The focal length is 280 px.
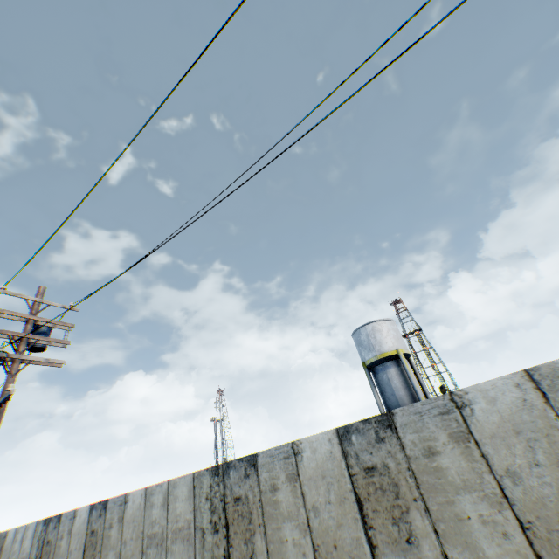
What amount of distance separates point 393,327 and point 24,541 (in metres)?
25.9

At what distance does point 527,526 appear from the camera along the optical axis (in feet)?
13.3

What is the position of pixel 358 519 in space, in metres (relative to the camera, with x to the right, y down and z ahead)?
(1.51, 4.57, 5.33)

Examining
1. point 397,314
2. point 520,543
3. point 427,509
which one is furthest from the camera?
point 397,314

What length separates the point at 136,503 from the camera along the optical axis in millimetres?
9203

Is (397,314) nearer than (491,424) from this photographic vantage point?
No

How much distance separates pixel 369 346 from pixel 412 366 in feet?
13.9

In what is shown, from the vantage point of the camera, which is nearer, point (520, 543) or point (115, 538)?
point (520, 543)

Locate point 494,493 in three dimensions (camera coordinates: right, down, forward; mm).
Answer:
(3361, 3347, 4363)

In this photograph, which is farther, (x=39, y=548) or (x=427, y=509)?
(x=39, y=548)

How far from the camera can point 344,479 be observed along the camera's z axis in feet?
18.7

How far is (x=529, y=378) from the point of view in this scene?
4594mm

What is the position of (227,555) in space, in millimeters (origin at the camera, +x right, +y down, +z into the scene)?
(-1238, 6566, 6660)

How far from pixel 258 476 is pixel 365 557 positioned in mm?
2772

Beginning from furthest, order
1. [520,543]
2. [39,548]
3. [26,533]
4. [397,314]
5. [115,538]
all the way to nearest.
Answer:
1. [397,314]
2. [26,533]
3. [39,548]
4. [115,538]
5. [520,543]

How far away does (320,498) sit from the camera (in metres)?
5.86

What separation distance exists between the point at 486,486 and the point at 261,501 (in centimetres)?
473

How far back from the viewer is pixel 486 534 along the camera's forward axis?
427 cm

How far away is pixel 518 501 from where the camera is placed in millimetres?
4188

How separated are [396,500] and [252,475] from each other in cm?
350

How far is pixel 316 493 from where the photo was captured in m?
5.95

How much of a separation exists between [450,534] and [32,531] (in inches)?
699

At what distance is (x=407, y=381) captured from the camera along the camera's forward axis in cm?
2206
